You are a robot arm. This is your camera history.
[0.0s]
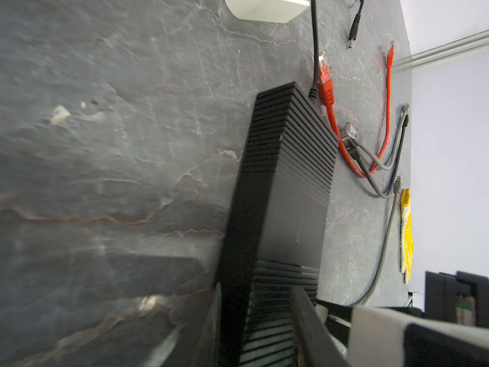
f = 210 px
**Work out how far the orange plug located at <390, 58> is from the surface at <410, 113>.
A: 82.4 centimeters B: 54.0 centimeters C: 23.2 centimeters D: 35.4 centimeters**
D

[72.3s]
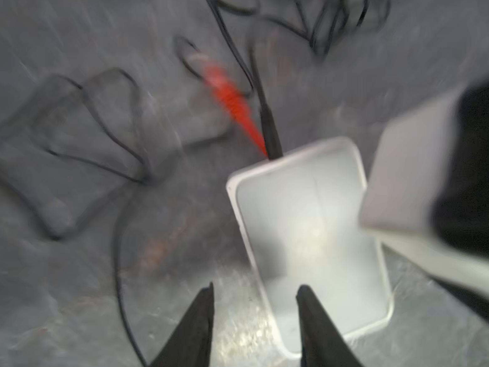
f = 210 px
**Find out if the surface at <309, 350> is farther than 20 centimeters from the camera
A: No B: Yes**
A

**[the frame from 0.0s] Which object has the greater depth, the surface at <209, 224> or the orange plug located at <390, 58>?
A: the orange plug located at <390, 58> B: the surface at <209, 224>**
A

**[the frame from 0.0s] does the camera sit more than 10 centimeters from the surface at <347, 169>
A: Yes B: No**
A

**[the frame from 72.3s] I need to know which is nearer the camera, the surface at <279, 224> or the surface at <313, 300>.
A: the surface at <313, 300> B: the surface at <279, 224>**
A

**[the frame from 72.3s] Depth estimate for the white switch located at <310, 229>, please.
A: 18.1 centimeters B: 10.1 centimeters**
B

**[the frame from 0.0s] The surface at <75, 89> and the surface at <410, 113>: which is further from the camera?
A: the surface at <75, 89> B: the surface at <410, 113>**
B

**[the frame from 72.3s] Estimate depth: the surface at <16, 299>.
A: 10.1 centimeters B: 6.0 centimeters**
A

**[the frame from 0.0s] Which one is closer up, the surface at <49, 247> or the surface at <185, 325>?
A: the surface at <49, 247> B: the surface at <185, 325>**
A

